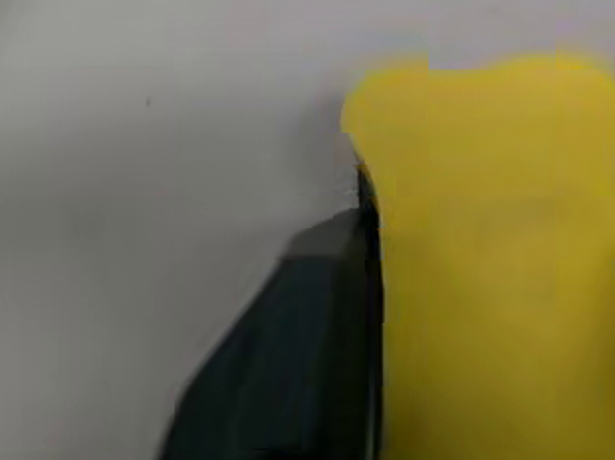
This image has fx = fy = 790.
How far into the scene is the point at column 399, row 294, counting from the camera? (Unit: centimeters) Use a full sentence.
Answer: The estimated depth of the point at column 399, row 294 from the camera is 8.7 centimeters.
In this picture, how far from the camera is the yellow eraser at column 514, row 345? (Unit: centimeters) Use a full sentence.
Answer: Measured from the camera, the yellow eraser at column 514, row 345 is 8.3 centimeters away.
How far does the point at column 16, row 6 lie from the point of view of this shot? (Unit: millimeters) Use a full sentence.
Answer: The point at column 16, row 6 has a depth from the camera of 137 millimeters.
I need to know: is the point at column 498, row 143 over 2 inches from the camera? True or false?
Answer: true
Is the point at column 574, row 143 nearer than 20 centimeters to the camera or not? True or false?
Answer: true
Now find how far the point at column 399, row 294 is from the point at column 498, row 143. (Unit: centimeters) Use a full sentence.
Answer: The actual distance between the point at column 498, row 143 and the point at column 399, row 294 is close to 2.3 centimeters.
